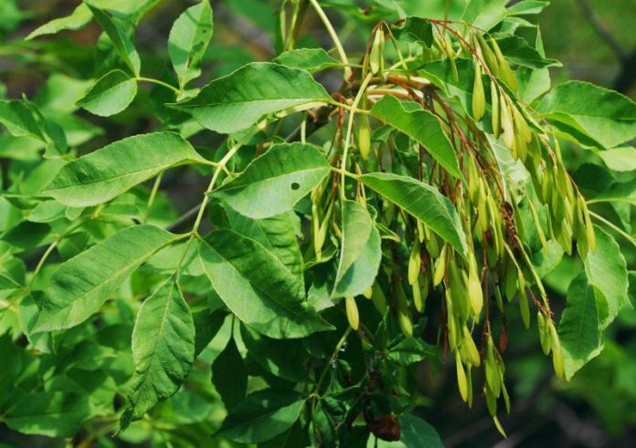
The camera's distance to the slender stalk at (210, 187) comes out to 65.7 cm.
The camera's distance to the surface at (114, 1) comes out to 77.1 cm.
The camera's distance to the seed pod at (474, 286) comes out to 63.2 cm.
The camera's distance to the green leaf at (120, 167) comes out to 64.0 cm.
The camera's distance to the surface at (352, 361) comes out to 71.0 cm.
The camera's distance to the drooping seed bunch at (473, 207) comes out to 64.7 cm.
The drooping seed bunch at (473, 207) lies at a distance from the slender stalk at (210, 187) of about 13.3 cm.
